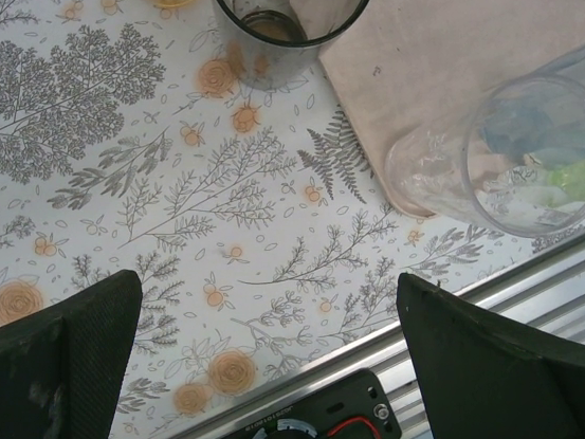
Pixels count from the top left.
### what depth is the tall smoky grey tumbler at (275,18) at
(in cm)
The camera is 32.4 centimeters from the tall smoky grey tumbler at (275,18).

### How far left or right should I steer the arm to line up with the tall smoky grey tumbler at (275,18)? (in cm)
Approximately 0.5 centimeters right.

